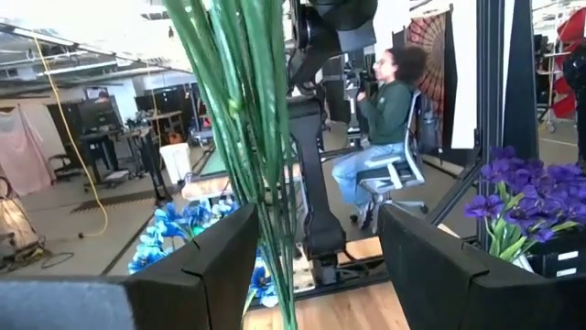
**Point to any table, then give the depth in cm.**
364,248, 76 centimetres

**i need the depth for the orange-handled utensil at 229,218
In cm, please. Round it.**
No orange-handled utensil visible

